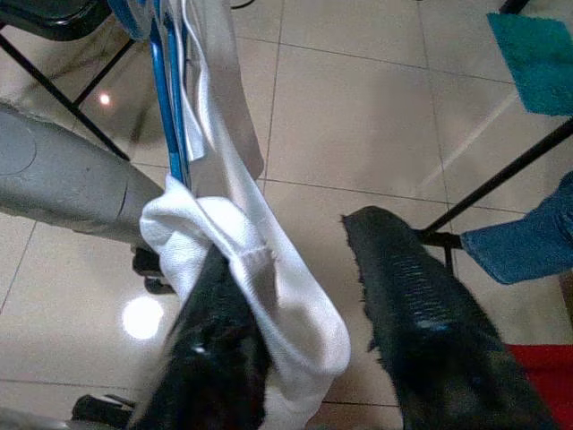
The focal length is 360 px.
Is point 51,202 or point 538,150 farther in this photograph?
point 538,150

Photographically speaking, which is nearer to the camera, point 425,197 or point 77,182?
point 77,182

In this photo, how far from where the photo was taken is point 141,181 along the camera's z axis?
44.5 centimetres

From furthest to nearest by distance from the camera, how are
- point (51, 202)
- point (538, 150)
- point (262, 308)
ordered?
point (538, 150), point (51, 202), point (262, 308)

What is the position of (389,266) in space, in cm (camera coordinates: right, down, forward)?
(2.0, 1.1, 7.1)

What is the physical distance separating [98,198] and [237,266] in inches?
14.43

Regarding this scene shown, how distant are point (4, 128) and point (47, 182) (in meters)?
0.06

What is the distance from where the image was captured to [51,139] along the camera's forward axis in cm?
33.9

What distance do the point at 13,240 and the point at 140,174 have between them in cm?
68.7

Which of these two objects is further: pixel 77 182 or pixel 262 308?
pixel 77 182

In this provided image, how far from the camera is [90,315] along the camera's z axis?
0.86m

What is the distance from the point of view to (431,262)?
0.231 feet

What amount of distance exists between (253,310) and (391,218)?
0.04 m

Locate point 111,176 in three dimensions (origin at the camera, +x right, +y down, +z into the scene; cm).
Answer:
(-19.3, -3.6, 39.5)

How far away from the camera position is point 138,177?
442mm

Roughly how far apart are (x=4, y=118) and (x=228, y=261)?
0.34 metres

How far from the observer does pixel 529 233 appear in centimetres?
49.9

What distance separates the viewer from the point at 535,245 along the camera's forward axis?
491 mm

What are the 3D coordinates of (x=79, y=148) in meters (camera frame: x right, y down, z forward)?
(-0.212, -0.062, 0.366)

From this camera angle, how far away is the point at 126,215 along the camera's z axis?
0.42m

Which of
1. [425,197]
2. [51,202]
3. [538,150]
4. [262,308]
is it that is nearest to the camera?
[262,308]

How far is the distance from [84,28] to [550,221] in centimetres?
89.9

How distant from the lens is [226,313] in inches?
2.48
